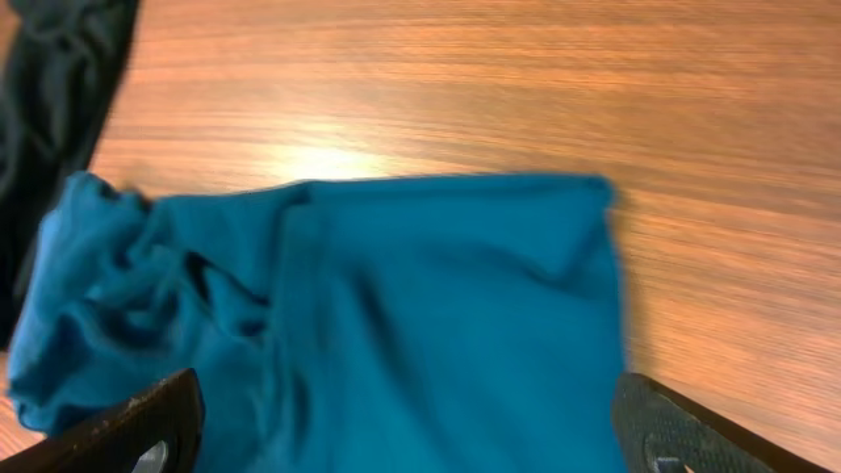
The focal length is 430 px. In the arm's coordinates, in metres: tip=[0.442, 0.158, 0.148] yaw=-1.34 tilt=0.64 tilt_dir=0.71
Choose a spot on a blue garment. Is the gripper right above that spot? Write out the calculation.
Blue garment: at (384, 310)
Spot straight below the gripper: (503, 334)
Error right in the image ≈ -0.070 m
Error up in the image ≈ 0.010 m
Image right, in the arm's axes = (cos(yaw), sin(yaw)) = (cos(-1.34), sin(-1.34)) = (0.229, -0.973)
Image up, in the arm's axes = (-sin(yaw), cos(yaw)) = (0.973, 0.229)
Move = error right · image right + error up · image up = -0.070 · (0.229, -0.973) + 0.010 · (0.973, 0.229) = (-0.006, 0.070) m
New position = tip + move = (0.442, 0.158) + (-0.006, 0.070) = (0.436, 0.228) m
Length of the move = √((-0.006)² + 0.070²) = 0.070 m
Lined up (within 0.02 m)? 0.070 ≥ 0.02, so no
